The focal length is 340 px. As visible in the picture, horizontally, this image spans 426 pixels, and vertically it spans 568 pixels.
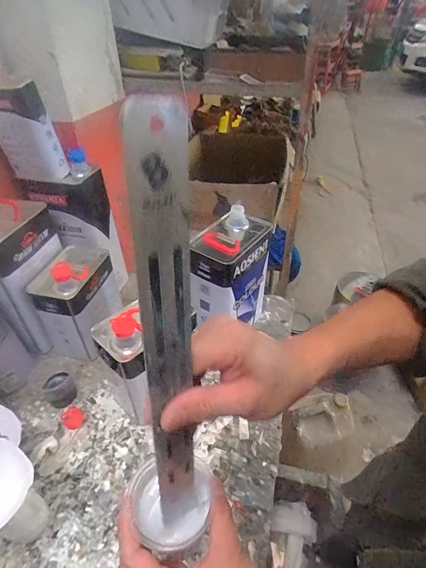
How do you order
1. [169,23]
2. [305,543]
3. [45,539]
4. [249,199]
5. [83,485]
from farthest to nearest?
[249,199] > [169,23] > [305,543] > [83,485] > [45,539]

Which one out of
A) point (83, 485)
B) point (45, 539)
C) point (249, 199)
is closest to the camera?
point (45, 539)

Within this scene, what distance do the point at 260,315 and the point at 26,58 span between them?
0.730m

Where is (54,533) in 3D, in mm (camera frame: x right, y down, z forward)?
(-237, 374, 513)

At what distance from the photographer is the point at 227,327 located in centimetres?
23.5

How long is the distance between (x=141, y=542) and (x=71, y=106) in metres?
0.797

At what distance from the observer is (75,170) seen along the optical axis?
744mm

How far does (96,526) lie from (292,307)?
24.06 inches

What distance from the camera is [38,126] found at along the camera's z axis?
64.4cm

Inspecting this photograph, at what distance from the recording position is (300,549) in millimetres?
642

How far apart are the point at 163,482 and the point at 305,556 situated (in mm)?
583

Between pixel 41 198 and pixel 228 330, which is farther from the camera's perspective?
pixel 41 198

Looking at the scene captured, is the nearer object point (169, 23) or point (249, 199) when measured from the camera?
point (169, 23)

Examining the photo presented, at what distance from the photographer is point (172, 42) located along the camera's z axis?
927 mm

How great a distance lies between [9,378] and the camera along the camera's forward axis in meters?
0.673

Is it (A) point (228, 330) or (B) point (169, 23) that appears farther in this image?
(B) point (169, 23)

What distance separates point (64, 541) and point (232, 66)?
1.081 m

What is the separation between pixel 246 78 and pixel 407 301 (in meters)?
0.779

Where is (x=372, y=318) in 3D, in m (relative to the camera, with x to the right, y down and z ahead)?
(0.153, 0.033, 0.329)

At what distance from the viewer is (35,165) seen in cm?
69.0

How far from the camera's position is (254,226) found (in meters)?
0.706

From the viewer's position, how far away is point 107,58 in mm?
852

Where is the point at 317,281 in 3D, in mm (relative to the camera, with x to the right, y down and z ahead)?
(612, -15, 2007)
